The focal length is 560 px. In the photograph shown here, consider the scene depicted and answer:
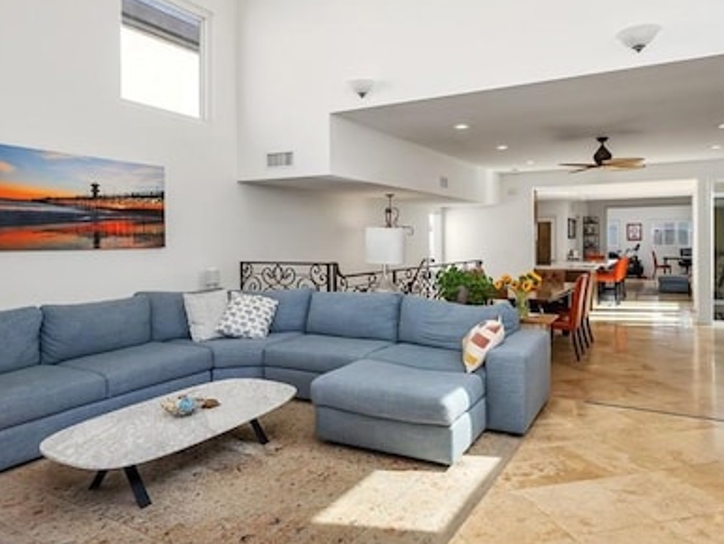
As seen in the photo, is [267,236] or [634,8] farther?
[267,236]

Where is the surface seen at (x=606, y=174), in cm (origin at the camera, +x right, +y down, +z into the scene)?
(394, -159, 902)

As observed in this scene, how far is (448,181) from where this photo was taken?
8.08 m

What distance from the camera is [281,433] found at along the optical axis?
3820 millimetres

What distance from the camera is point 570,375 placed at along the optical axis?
533cm

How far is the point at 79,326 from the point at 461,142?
4.81 metres

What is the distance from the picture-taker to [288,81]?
5.55 m

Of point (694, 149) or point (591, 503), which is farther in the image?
point (694, 149)

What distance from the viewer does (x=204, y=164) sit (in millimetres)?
5622

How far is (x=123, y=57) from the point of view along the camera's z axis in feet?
16.2

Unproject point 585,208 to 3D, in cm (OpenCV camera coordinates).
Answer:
(632, -183, 1586)

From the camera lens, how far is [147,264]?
5162 mm

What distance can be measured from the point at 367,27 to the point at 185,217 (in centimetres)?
251

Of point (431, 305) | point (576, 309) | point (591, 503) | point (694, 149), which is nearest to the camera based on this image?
point (591, 503)

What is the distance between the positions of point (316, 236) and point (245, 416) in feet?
14.2

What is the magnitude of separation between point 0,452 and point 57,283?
163cm

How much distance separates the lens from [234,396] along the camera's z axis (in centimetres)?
348

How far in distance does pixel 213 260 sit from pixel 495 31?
346 cm

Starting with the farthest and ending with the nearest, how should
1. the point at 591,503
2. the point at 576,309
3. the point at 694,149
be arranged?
the point at 694,149 → the point at 576,309 → the point at 591,503

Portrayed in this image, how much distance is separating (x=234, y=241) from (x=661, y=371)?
4.45 m

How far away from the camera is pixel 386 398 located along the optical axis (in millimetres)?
3330

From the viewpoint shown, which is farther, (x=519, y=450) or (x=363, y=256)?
(x=363, y=256)

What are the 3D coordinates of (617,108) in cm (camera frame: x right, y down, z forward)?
(241, -155, 524)
